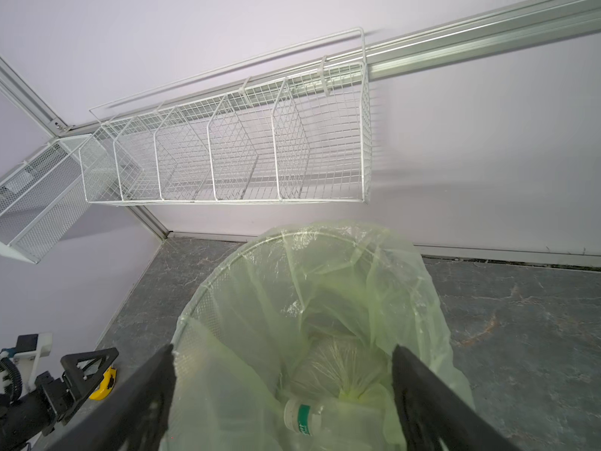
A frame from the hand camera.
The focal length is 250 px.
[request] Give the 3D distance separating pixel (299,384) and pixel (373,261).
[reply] About 9.9 inches, straight-line.
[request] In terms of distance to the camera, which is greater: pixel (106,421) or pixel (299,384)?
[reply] The farther one is pixel (299,384).
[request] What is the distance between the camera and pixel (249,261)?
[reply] The camera is 13.0 inches from pixel (249,261).
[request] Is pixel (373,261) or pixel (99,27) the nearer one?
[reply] Going with pixel (373,261).
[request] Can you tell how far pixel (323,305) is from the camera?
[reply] The depth is 14.2 inches.
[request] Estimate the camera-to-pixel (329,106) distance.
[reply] It's about 15.1 inches away.
